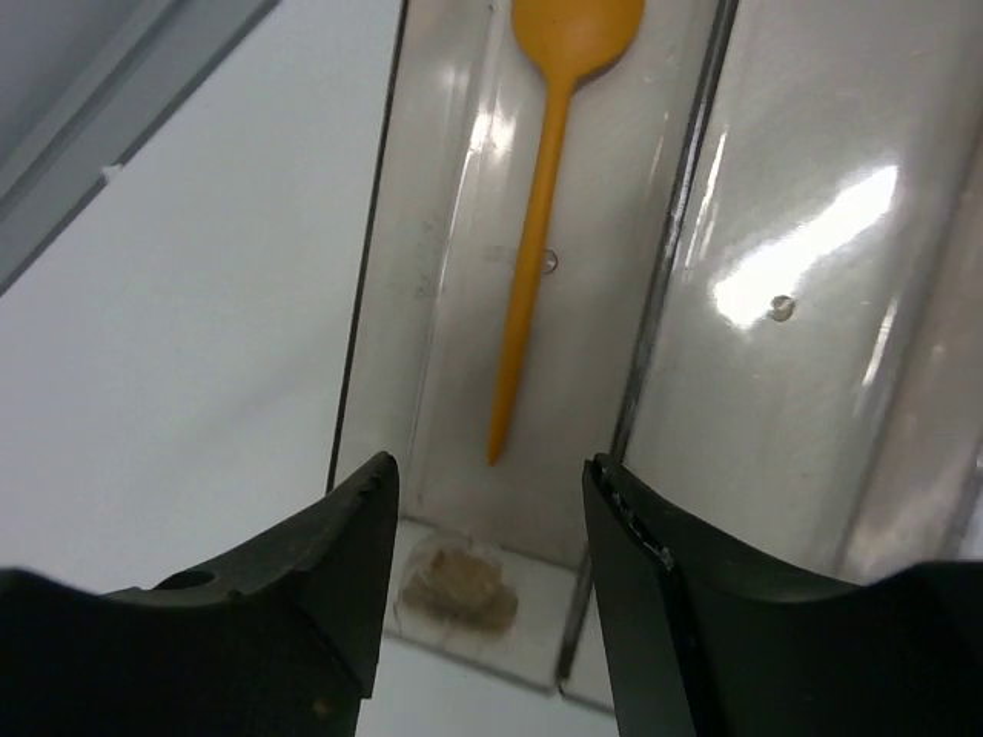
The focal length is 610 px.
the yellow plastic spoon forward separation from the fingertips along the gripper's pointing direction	11.9 centimetres
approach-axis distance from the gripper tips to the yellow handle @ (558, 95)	11.3 centimetres
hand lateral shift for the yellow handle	2.2 centimetres right
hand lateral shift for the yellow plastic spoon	2.6 centimetres right
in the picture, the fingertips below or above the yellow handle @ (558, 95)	below
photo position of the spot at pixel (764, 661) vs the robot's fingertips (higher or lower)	lower
